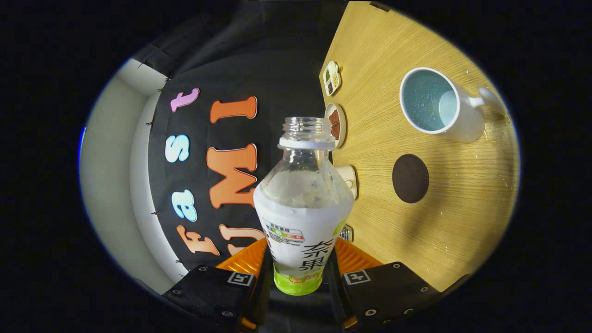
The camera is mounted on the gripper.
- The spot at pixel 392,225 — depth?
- 28.0 centimeters
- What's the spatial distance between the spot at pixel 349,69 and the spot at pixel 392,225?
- 57.2 centimeters
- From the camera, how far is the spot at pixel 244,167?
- 70.4 centimeters
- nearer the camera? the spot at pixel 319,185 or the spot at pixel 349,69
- The spot at pixel 319,185
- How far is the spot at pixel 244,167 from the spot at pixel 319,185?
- 68.6 centimeters
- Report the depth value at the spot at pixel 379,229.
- 32.3 centimeters
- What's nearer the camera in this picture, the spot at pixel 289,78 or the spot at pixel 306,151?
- The spot at pixel 306,151
